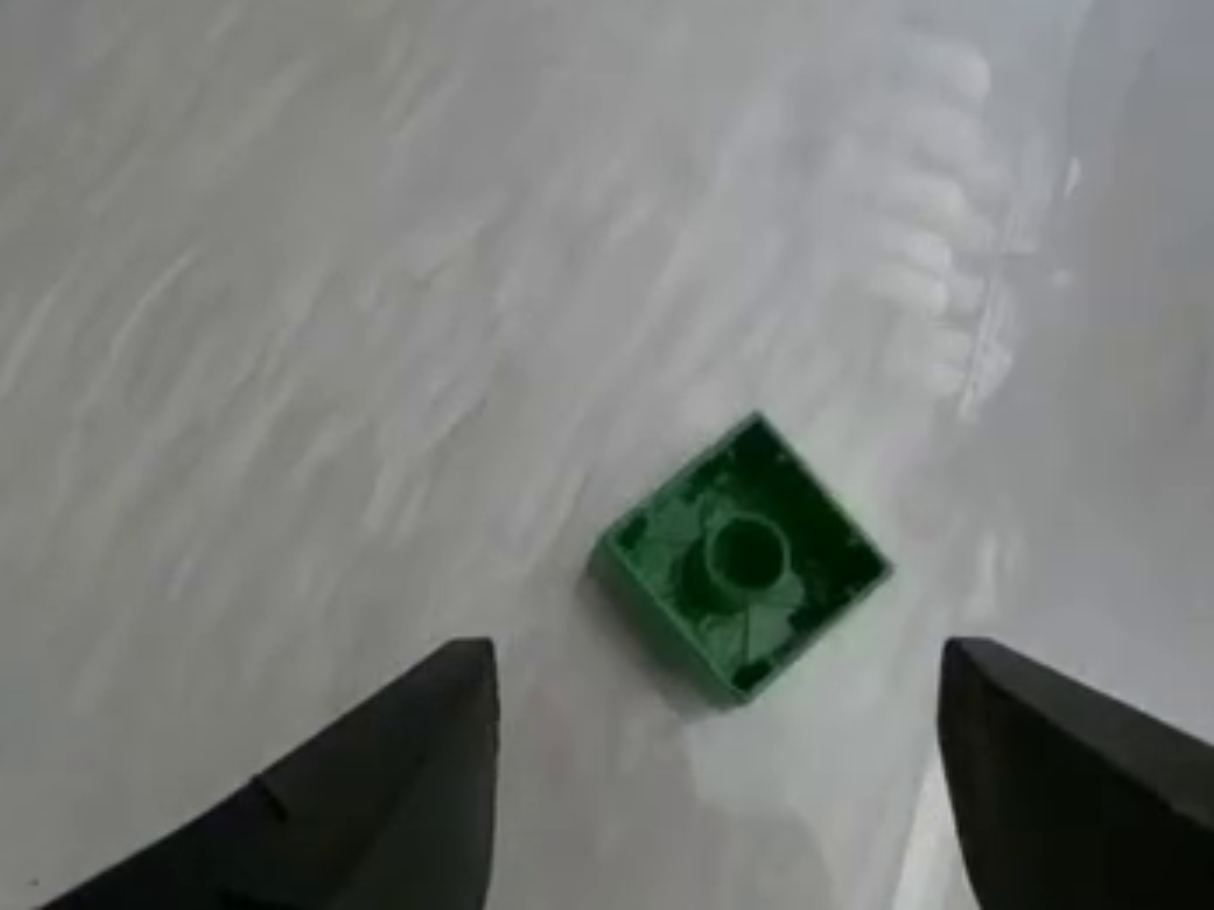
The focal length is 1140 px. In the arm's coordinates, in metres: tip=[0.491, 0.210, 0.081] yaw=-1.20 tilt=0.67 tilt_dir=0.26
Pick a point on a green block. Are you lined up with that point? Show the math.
Green block: pixel (743, 561)
Spot straight below the gripper: (627, 768)
Gap right in the image ≈ 0.016 m
Gap up in the image ≈ 0.029 m
Image right, in the arm's axes = (cos(yaw), sin(yaw)) = (cos(-1.20), sin(-1.20)) = (0.362, -0.932)
Image up, in the arm's axes = (-sin(yaw), cos(yaw)) = (0.932, 0.362)
Move = gap right × image right + gap up × image up = 0.016 × (0.362, -0.932) + 0.029 × (0.932, 0.362) = (0.033, -0.004) m
New position = tip + move = (0.491, 0.210) + (0.033, -0.004) = (0.524, 0.206) m
Length of the move = √(0.033² + (-0.004)²) = 0.033 m
Lined up (within 0.02 m)? 0.033 ≥ 0.02, so no
